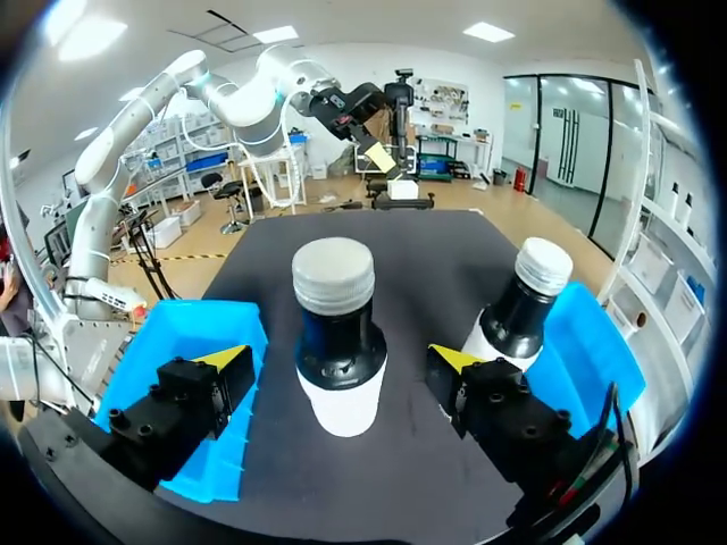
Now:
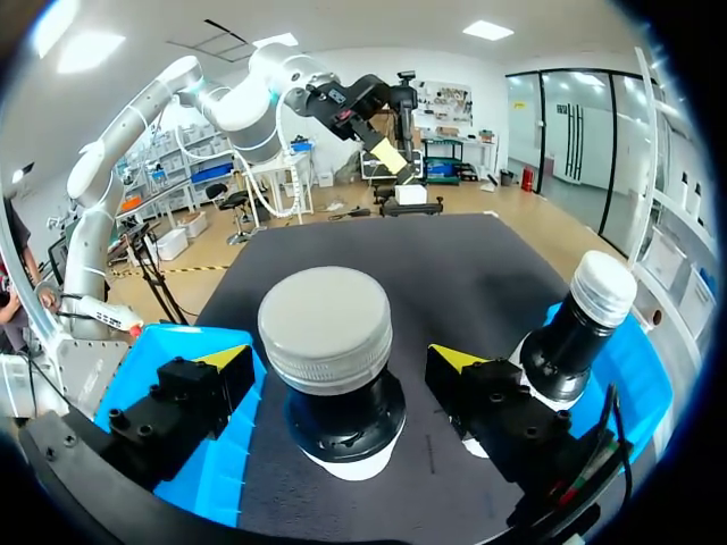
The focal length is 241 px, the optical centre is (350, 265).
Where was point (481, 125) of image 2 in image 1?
[476, 124]
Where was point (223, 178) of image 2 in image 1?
[217, 168]
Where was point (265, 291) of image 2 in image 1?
[262, 275]
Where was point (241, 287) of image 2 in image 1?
[240, 271]
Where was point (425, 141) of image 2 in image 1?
[419, 138]
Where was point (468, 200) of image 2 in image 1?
[459, 197]
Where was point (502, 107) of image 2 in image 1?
[499, 107]
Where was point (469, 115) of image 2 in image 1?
[465, 114]
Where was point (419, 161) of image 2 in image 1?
[413, 157]
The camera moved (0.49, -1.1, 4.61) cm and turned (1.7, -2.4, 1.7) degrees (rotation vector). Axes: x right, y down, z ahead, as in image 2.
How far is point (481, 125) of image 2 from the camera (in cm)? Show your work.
Same point in image 1: (476, 124)
Lens distortion: too large to triangulate
Depth by eye ≈ 340.8 cm
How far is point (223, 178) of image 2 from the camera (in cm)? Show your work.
Same point in image 1: (217, 168)
Lens distortion: too large to triangulate
Depth by eye ≈ 351.4 cm
